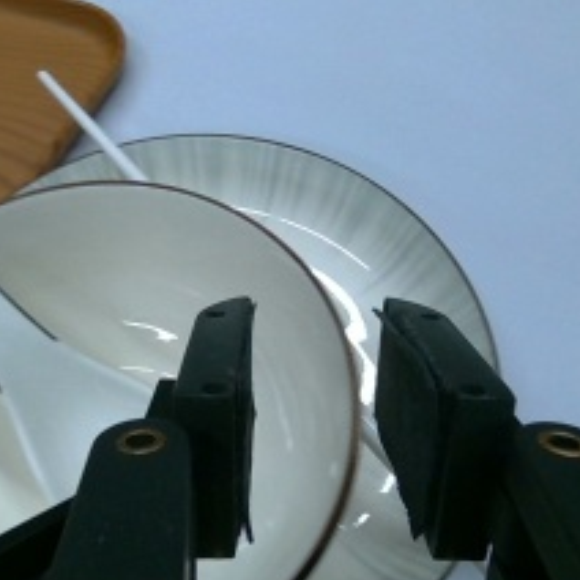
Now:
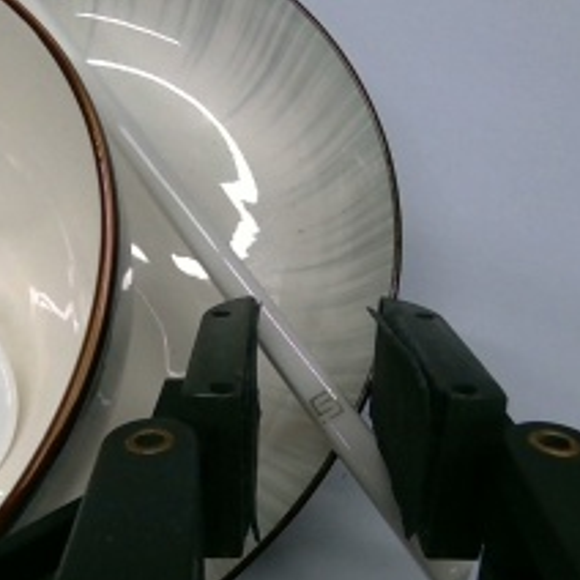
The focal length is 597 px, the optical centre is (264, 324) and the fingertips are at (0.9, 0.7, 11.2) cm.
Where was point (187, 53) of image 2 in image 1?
[332, 245]
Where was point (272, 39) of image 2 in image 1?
[402, 243]
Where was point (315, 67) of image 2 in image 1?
[436, 264]
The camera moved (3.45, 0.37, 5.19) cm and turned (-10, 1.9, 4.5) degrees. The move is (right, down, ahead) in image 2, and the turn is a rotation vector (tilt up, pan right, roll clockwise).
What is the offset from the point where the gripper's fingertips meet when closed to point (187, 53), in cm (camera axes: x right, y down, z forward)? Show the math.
Match in image 1: (332, 245)
Lens distortion: small
Corrected for the turn = (332, 245) rotated by (10, -1.9, -4.5) degrees = (303, 131)
Parallax in x = 303 - 187 = 116 px
Pixels from centre = 303 - 264 = 39 px
Depth = (focal length * move right - pixels from centre * move ahead) / parallax = (597 * 3.45 - 39 * 5.19) / 116 = (2059.65 - 202.41) / 116 = 1857.24 / 116 = 16.0 cm
Right of the camera = (x - centre x) * depth / focal length = (187 - 264) * 16.0 / 597 = -2.1 cm
Down from the camera = (y - centre y) * depth / focal length = (53 - 324) * 16.0 / 597 = -7.3 cm
Offset = (right, down, depth) - fingertips = (-2.1, -7.3, 16.0) - (0.9, 0.7, 11.2) = (-3.0, -8.0, 4.8) cm
Between the fingers? no
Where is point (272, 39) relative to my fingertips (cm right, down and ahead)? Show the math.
Match in image 1: (402, 243)
Lens distortion: small
Corrected for the turn = (402, 243) rotated by (10, -1.9, -4.5) degrees = (375, 124)
Parallax in x = 375 - 272 = 103 px
Pixels from centre = 375 - 264 = 111 px
Depth = (focal length * move right - pixels from centre * move ahead) / parallax = (597 * 3.45 - 111 * 5.19) / 103 = (2059.65 - 576.09) / 103 = 1483.56 / 103 = 14.4 cm
Right of the camera = (x - centre x) * depth / focal length = (272 - 264) * 14.4 / 597 = 0.2 cm
Down from the camera = (y - centre y) * depth / focal length = (39 - 324) * 14.4 / 597 = -6.9 cm
Offset = (right, down, depth) - fingertips = (0.2, -6.9, 14.4) - (0.9, 0.7, 11.2) = (-0.7, -7.6, 3.2) cm
Between the fingers? no
